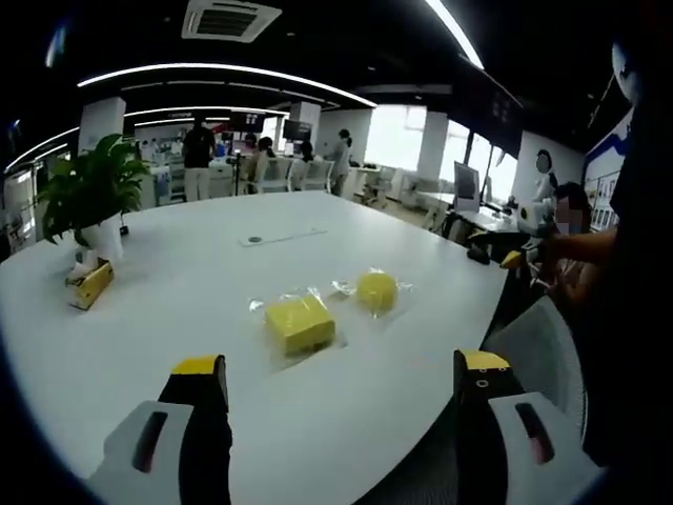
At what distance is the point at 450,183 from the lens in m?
4.299

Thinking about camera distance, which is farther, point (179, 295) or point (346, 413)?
point (179, 295)

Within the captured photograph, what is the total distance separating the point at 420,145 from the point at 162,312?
5623 millimetres

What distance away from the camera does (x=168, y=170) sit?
218.9 centimetres

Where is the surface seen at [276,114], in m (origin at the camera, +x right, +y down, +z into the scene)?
(-2.067, -4.426, 5.923)

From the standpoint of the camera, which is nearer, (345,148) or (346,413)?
(346,413)

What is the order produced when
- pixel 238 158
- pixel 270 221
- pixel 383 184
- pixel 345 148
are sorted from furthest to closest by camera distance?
pixel 383 184, pixel 345 148, pixel 238 158, pixel 270 221

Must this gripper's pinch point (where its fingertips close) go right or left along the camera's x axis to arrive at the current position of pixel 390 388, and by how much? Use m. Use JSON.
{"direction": "right", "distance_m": 0.070}

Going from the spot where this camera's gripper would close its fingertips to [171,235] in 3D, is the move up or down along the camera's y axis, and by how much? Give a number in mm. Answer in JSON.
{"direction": "up", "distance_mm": 106}

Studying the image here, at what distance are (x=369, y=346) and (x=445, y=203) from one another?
2141 mm

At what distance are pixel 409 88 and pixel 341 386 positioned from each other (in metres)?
5.031

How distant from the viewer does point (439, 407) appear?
22.4 cm

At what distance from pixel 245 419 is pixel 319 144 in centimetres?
768.1

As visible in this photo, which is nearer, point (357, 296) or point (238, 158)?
point (357, 296)

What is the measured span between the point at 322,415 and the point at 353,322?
182mm

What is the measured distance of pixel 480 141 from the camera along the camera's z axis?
3688 millimetres

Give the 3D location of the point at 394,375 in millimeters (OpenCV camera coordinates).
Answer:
(77, 174, 277)

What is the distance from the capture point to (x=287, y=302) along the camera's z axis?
0.339 m

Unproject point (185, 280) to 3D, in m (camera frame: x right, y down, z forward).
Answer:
(-0.326, 0.058, 0.385)

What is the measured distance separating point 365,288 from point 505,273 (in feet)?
2.030

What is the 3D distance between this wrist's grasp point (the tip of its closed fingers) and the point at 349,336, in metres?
0.231

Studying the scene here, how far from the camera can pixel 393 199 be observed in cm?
544.3

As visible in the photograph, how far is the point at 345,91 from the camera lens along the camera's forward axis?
428.9 centimetres

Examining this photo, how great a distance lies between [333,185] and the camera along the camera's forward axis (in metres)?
3.924

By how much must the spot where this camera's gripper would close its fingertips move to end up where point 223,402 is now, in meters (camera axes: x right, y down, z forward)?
(-0.046, 0.012, -0.057)

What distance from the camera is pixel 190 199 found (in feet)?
7.538

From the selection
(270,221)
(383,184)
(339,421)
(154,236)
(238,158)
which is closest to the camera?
(339,421)
